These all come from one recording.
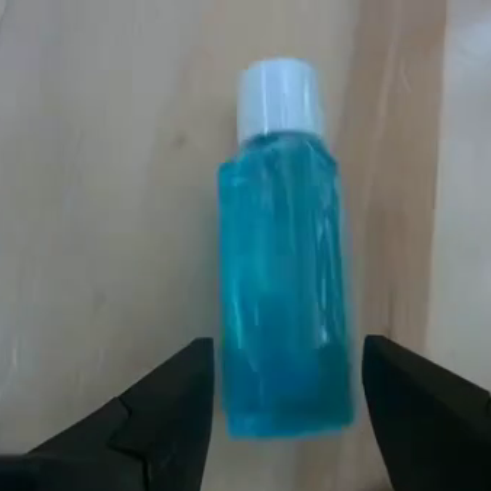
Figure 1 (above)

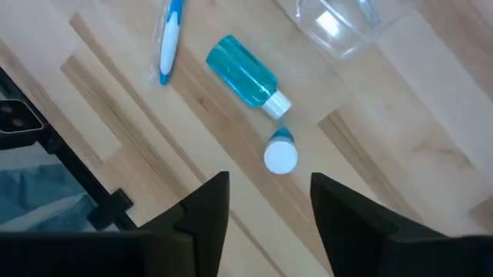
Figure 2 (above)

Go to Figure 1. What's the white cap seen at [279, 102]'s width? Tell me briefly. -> The physical width of the white cap seen at [279, 102] comes out to 20 mm.
